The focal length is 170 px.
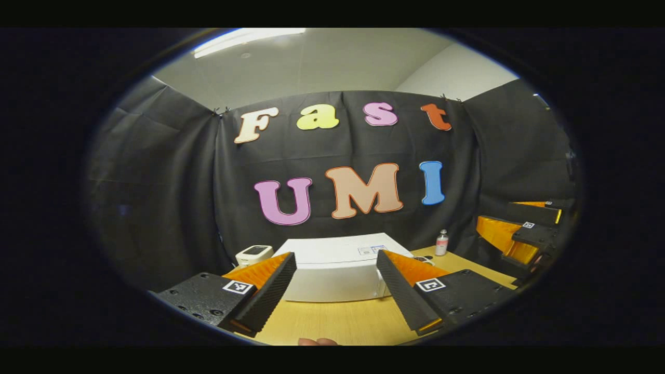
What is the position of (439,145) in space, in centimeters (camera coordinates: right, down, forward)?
(59.1, -28.4, 75.2)

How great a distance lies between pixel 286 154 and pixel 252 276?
29.17 inches

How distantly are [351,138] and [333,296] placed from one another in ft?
2.402

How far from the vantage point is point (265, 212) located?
757 mm

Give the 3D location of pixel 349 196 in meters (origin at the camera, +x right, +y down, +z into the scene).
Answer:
(0.076, 0.033, 0.754)

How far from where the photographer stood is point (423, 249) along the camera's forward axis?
0.693 m

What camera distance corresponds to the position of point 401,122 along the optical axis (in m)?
0.758

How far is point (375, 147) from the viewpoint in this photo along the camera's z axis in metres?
0.757

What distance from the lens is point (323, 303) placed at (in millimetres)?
360

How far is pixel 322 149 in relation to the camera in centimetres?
75.7

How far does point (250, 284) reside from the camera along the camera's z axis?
2.65 inches

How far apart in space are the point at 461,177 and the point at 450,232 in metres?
0.325

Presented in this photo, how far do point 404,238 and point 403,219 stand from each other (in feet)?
0.360

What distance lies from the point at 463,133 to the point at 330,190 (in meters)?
0.861

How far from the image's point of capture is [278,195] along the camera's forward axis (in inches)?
29.82

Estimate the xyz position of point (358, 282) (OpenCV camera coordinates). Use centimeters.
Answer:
(6.8, 27.2, 36.5)

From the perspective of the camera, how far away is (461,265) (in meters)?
0.434

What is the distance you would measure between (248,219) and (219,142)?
20.84 inches
